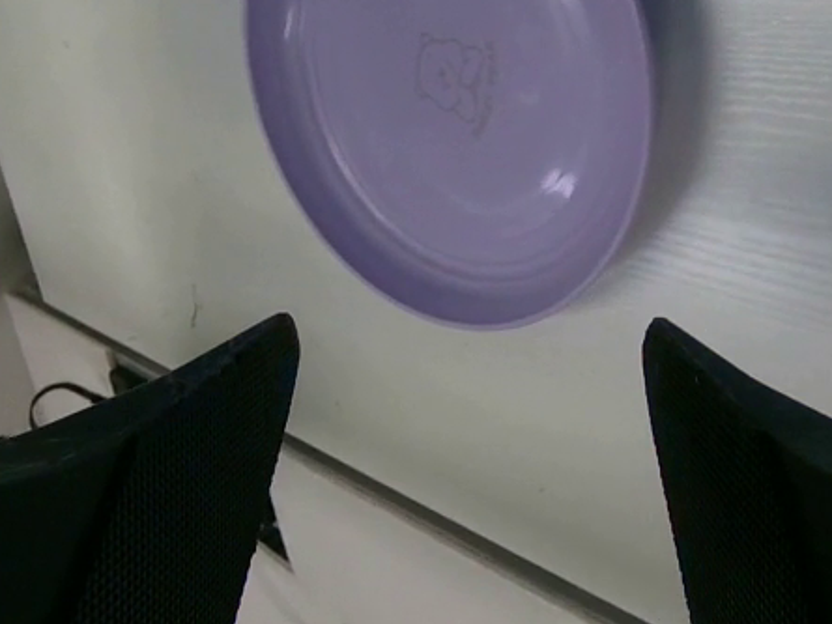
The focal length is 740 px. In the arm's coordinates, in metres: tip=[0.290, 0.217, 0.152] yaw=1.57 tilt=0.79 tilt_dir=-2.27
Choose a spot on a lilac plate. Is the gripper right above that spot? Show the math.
Lilac plate: pixel (453, 56)
Going straight down, the gripper lands at: (723, 174)
Error right in the picture ~ -0.111 m
Error up in the picture ~ 0.029 m
Picture right, in the arm's axes = (cos(yaw), sin(yaw)) = (cos(1.57), sin(1.57)) = (0.001, 1.000)
Picture up, in the arm's axes = (-sin(yaw), cos(yaw)) = (-1.000, 0.001)
Move = error right * picture right + error up * picture up = -0.111 * (0.001, 1.000) + 0.029 * (-1.000, 0.001) = (-0.029, -0.111) m
Target = tip + move = (0.290, 0.217) + (-0.029, -0.111) = (0.261, 0.106) m
Length of the move = sqrt((-0.029)**2 + (-0.111)**2) = 0.115 m
Lined up (within 0.02 m)? 0.115 >= 0.02, so no
